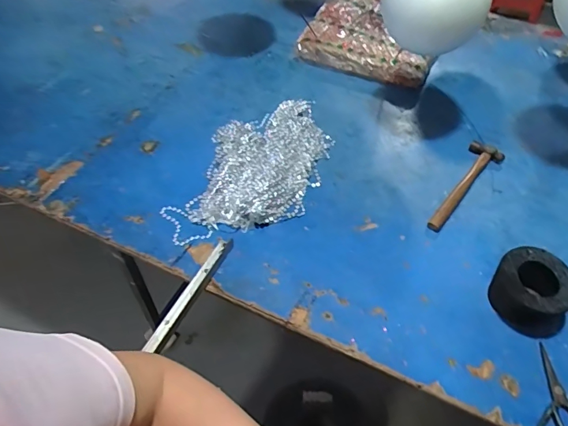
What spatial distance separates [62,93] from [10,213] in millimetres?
1060

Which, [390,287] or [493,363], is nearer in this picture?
[493,363]

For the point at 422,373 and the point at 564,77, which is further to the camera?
the point at 564,77

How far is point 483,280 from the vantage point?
772 mm

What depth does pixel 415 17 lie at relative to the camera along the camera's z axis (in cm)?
86.2

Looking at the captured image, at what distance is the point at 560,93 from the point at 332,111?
612 mm

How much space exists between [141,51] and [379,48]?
0.723m

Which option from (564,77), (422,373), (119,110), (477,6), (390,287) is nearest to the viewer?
(422,373)

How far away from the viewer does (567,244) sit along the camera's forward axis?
82.9 cm

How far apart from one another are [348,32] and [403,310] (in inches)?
32.46

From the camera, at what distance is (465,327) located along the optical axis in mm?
711

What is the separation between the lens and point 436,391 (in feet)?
2.122

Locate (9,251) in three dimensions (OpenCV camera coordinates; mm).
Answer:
(-1294, 184, 2024)

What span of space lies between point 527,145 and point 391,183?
1.199 feet

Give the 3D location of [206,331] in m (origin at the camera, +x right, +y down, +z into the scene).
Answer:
(-0.272, 0.419, 1.516)

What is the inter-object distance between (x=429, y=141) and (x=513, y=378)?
54.9cm

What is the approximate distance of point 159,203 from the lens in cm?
88.2

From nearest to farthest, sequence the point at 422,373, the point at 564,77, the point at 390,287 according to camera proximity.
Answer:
the point at 422,373
the point at 390,287
the point at 564,77

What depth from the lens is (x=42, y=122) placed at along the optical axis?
1.072 metres

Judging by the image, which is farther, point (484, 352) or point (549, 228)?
point (549, 228)

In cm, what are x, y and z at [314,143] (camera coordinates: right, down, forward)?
(6.9, -15.6, 96.5)

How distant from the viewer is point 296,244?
0.810 meters

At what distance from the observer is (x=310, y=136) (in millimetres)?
975
